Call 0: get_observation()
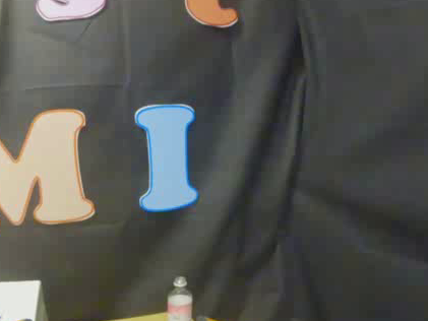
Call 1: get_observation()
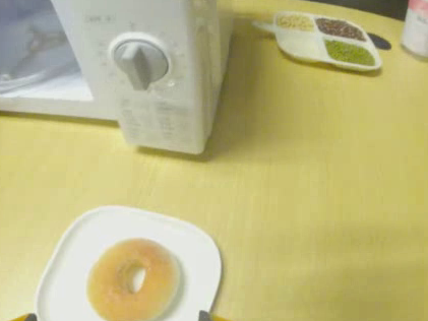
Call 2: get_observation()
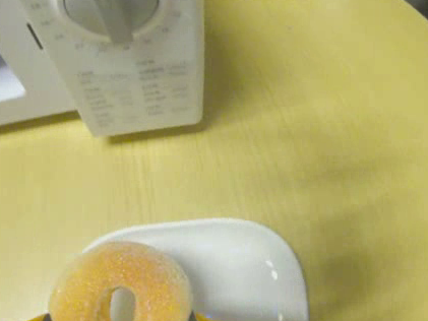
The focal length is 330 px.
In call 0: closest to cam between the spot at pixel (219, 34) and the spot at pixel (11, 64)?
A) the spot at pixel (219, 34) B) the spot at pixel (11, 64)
B
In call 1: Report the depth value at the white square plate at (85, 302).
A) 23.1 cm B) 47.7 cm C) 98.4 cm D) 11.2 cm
A
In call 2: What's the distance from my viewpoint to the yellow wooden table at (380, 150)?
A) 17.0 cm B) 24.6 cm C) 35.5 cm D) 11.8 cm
B
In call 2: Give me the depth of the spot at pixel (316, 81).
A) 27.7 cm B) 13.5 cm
A
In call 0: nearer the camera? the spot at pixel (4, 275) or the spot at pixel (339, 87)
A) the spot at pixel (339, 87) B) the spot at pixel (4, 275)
B
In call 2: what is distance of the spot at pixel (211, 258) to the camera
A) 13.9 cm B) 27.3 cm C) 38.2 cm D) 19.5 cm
D
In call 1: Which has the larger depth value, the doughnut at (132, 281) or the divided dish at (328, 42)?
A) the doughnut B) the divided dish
B
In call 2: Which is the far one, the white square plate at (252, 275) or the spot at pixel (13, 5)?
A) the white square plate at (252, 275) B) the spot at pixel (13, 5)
A
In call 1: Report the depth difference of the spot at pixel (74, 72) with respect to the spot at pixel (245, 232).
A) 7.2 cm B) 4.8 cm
A
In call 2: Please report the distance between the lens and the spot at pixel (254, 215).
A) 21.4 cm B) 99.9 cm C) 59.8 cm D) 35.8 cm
A
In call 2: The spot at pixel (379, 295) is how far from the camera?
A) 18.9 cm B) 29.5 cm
A
